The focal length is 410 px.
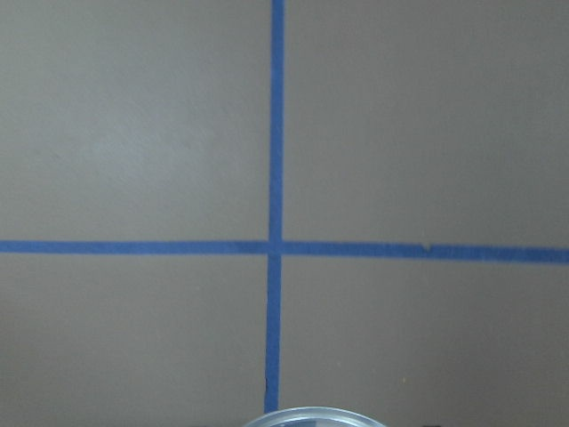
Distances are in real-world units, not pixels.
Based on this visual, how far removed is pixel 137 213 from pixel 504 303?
0.266 metres

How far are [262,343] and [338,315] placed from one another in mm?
57

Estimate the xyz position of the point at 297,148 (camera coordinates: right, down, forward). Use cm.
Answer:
(0.9, -4.9, 29.8)

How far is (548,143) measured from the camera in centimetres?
26.4

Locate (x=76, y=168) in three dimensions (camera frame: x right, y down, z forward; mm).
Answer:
(-169, -38, 335)

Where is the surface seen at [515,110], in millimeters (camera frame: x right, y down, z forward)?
(151, -68, 270)

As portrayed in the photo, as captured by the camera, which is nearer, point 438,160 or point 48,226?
point 438,160

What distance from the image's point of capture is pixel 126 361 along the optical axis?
31.0 centimetres

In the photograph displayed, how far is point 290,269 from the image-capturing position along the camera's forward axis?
0.952 ft

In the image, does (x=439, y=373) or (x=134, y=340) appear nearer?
(x=439, y=373)

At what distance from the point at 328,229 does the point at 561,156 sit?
0.509 ft

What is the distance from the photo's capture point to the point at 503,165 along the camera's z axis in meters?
0.268

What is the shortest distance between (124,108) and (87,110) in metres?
0.034

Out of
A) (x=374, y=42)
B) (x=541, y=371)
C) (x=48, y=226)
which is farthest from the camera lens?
(x=48, y=226)

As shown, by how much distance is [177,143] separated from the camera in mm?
318

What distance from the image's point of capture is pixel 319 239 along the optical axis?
28.8cm

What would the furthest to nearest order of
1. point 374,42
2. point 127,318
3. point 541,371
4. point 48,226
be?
point 48,226, point 127,318, point 374,42, point 541,371

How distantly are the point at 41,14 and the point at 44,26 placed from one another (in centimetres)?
1.2

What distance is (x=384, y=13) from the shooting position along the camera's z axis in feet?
0.961

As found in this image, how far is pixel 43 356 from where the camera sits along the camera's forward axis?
0.324m

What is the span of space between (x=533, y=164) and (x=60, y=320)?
1.185ft

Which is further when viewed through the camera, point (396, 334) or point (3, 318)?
point (3, 318)

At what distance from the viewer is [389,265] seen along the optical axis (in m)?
0.276
